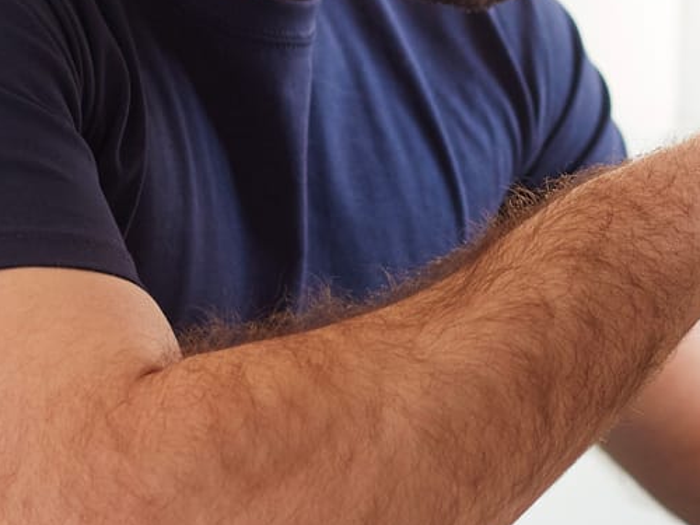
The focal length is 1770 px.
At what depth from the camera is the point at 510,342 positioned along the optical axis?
83 centimetres

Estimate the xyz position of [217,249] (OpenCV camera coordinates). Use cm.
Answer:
(-9, -1, 125)

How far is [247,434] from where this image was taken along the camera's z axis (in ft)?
2.62

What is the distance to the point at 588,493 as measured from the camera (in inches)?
119

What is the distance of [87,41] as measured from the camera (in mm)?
1094

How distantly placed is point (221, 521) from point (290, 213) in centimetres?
55

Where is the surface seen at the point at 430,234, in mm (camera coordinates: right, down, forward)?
(66, -23, 1455)

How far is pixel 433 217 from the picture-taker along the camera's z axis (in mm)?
1461

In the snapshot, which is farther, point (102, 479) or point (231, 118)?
point (231, 118)

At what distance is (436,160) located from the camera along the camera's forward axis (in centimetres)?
148

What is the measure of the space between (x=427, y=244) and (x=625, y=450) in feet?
0.86

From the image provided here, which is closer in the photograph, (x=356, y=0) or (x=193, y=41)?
(x=193, y=41)

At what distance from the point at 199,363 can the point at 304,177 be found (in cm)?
51

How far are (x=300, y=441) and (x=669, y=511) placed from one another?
769 millimetres

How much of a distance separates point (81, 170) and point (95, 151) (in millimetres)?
217

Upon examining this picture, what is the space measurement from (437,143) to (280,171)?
213 millimetres

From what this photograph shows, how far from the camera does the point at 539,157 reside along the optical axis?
160cm

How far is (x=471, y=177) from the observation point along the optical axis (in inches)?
59.0

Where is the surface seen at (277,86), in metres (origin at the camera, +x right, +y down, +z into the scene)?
(-0.05, -0.13, 1.30)

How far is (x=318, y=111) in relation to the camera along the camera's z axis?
1.39 meters

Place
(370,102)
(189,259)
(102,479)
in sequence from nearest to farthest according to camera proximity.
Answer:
(102,479)
(189,259)
(370,102)

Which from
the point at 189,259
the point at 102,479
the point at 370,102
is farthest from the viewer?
the point at 370,102

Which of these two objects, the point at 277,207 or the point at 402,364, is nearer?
the point at 402,364
